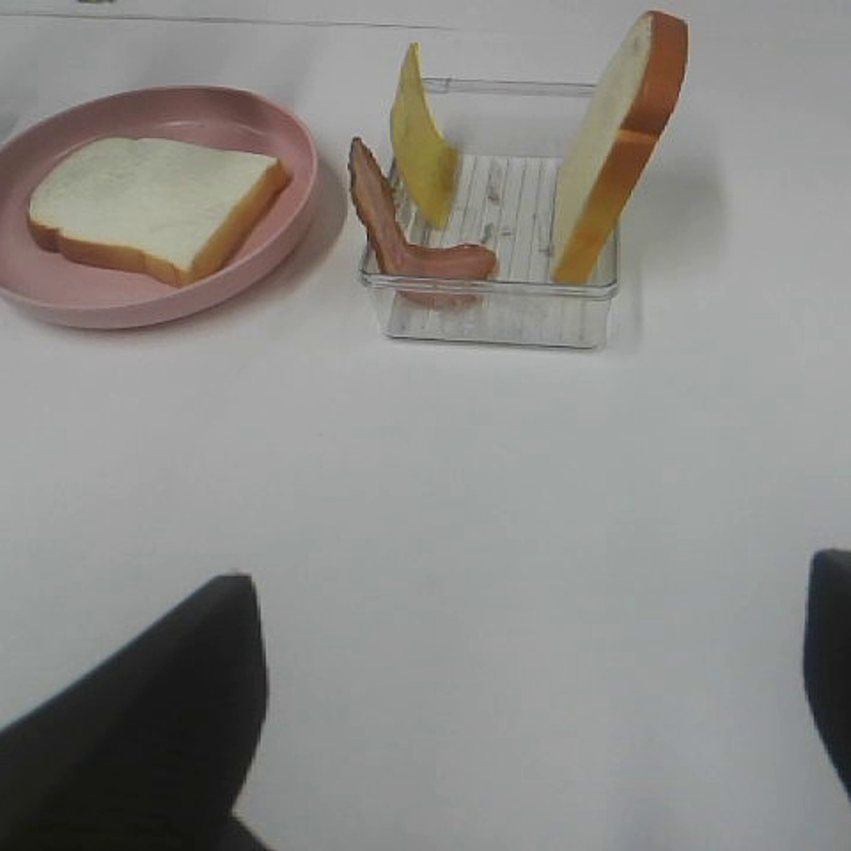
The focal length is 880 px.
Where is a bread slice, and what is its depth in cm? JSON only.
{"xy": [163, 208], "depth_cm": 51.6}
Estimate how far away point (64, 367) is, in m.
0.472
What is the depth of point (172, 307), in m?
0.473
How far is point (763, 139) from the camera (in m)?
0.600
